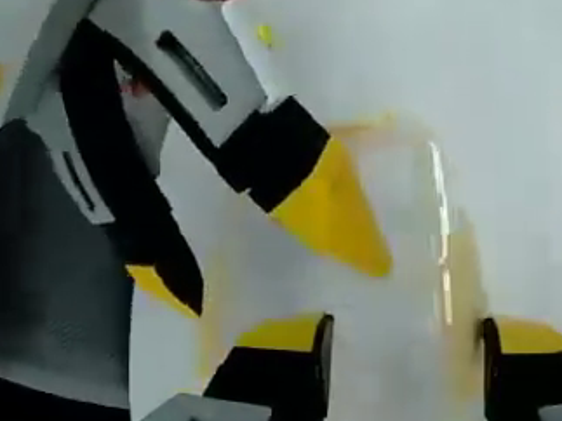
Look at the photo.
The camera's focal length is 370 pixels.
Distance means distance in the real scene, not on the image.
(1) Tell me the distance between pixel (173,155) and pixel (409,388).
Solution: Close to 0.280 m.
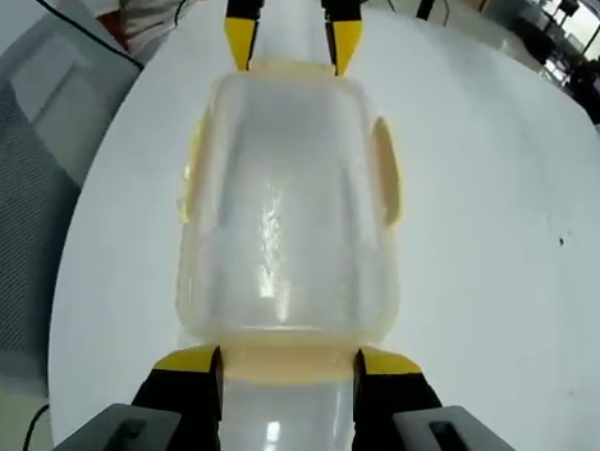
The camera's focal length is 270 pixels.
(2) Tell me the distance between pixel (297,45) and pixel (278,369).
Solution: Close to 0.377 m.
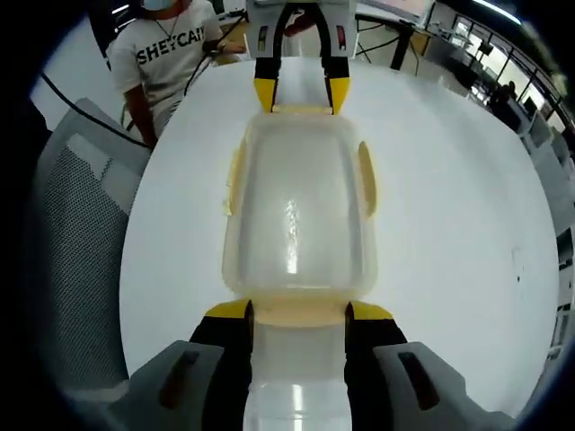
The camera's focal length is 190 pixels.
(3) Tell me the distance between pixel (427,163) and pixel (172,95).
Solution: Close to 0.728 m.
